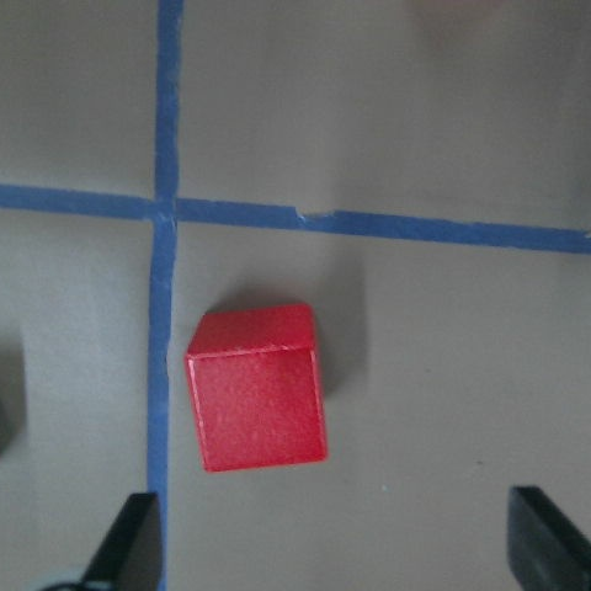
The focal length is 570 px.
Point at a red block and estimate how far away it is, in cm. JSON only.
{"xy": [251, 362], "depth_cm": 20.8}
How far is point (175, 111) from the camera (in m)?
0.229
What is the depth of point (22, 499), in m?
0.278
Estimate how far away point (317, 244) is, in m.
0.244
